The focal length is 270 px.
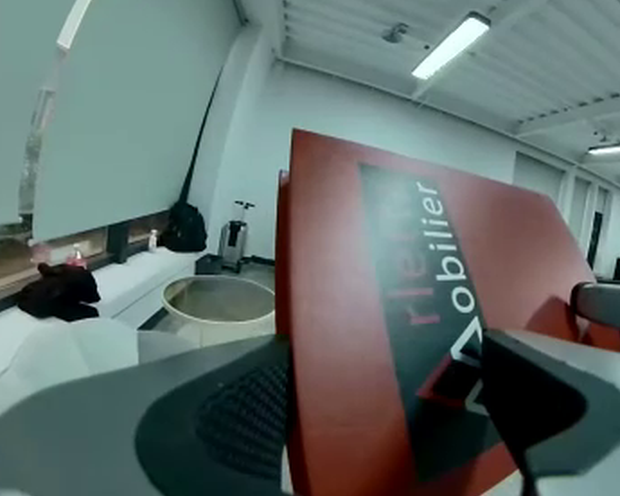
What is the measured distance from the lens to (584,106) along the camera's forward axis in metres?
1.89

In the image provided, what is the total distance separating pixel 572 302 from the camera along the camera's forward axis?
0.10m

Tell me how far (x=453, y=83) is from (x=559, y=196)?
354.5cm

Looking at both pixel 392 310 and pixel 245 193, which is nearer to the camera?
pixel 392 310

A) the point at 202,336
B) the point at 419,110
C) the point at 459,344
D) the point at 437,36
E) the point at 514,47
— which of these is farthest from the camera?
the point at 419,110

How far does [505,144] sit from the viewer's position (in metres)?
3.53

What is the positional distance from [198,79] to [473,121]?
370.8 centimetres

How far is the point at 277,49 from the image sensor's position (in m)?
2.94

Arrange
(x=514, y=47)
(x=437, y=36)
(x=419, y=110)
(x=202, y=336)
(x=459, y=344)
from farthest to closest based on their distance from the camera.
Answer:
(x=419, y=110) > (x=437, y=36) > (x=514, y=47) > (x=202, y=336) > (x=459, y=344)

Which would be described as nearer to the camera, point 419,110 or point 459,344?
point 459,344

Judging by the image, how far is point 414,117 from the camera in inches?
135.76

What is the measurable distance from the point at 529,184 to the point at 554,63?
2.84 metres

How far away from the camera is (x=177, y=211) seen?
238.3cm

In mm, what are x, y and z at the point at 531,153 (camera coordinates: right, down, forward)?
(3915, -1646, 3582)

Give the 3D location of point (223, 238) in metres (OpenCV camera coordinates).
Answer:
(-0.980, -0.098, 3.196)

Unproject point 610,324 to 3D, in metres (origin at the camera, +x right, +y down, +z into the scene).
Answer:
(0.168, 0.056, 0.097)

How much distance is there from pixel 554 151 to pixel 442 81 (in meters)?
2.77

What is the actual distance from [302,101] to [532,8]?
2.91 metres

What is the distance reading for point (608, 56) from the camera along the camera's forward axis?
3.448ft

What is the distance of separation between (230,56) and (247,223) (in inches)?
77.99

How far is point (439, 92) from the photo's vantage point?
3.19 metres

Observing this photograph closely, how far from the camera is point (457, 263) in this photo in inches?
4.34

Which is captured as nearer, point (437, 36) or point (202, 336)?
point (202, 336)
